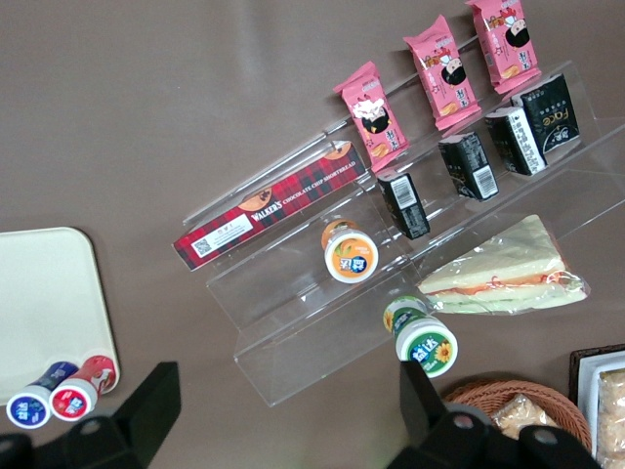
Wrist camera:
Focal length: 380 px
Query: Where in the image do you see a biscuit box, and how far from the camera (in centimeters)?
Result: (268,209), 43.4 centimetres
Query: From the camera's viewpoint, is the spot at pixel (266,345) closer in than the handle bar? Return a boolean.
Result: This photo doesn't show any handle bar.
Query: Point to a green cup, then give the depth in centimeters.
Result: (427,346), 34.9 centimetres
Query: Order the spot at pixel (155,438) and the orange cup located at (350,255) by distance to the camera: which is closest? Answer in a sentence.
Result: The spot at pixel (155,438) sits closer.
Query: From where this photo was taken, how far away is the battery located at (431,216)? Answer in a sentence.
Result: No battery in view, so I can't say.
